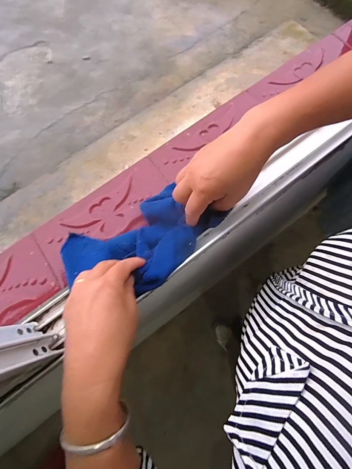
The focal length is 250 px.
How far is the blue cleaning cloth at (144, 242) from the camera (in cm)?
32.4
